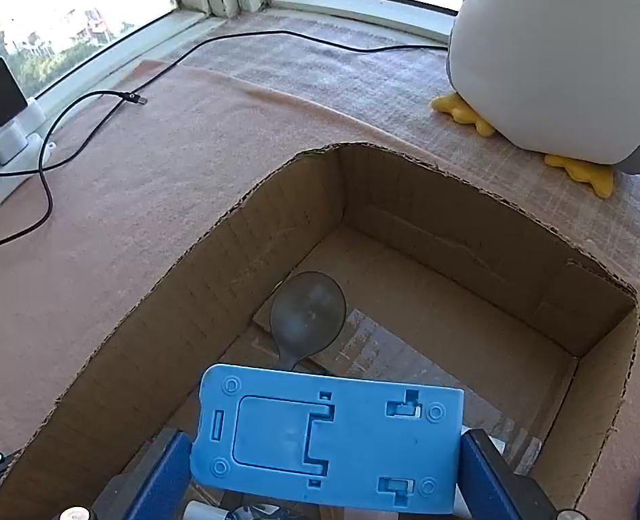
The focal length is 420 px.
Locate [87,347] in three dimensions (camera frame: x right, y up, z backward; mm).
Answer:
(-143, -49, -225)

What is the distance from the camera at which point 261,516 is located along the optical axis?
0.472 ft

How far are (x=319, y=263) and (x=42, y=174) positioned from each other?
28.8 centimetres

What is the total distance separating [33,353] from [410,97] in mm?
345

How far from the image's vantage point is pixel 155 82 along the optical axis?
408mm

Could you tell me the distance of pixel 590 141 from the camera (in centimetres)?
23.8

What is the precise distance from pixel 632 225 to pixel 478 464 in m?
0.245

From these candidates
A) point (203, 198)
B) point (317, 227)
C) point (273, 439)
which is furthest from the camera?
point (203, 198)

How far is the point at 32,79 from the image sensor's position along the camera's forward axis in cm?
38.4

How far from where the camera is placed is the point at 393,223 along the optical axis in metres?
0.222

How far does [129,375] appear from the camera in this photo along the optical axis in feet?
0.536

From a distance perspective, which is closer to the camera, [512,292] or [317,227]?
[512,292]

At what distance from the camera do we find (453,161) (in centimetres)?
27.9

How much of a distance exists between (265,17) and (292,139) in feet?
0.932

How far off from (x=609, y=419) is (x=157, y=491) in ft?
0.455

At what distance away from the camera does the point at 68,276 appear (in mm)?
260

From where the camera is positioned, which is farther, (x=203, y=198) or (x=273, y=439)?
(x=203, y=198)

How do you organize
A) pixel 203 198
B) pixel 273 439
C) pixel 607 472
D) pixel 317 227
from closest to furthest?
1. pixel 273 439
2. pixel 607 472
3. pixel 317 227
4. pixel 203 198

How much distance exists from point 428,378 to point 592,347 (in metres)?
0.083

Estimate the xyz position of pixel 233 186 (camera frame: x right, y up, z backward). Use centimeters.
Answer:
(-6.0, 5.2, -28.4)

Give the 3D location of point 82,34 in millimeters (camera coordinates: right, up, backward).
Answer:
(-290, 293, -408)

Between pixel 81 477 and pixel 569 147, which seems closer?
pixel 81 477

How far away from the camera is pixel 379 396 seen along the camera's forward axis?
10.9cm
